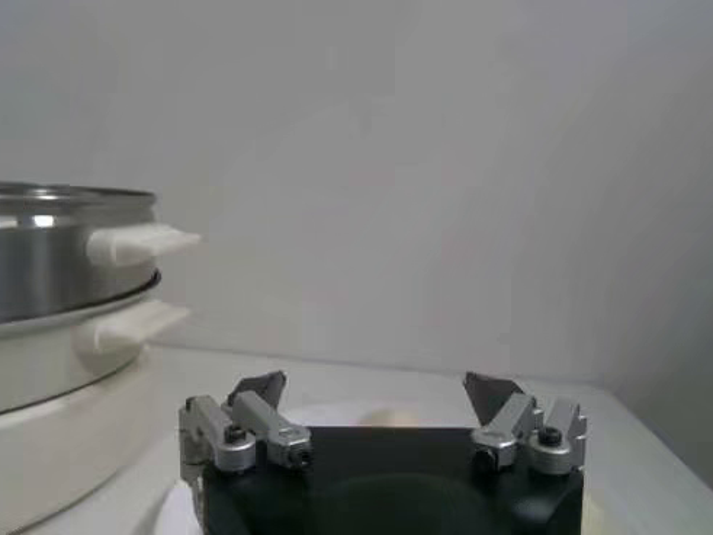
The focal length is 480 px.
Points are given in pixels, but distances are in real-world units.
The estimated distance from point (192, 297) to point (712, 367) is 65.8 centimetres.
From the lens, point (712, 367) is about 55.9 centimetres away.
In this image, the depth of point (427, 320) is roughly 60.5 centimetres.
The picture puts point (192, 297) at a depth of 65.2 centimetres.
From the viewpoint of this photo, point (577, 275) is 56.5 centimetres away.
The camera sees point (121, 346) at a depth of 31.1 centimetres.
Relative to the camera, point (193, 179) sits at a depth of 63.0 centimetres.
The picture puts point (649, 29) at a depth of 50.9 centimetres.
